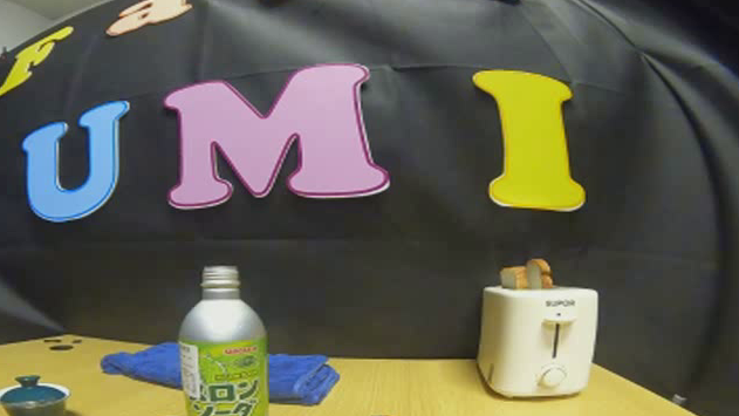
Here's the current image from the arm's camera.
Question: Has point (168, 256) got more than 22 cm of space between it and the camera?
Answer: Yes

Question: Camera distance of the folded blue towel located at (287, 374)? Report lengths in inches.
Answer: 13.8 in

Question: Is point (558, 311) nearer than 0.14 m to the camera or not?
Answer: No

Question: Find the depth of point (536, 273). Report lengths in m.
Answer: 0.456 m

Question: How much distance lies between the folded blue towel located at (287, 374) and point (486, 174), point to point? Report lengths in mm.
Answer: 428 mm

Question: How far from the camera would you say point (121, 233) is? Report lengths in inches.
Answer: 20.3 in

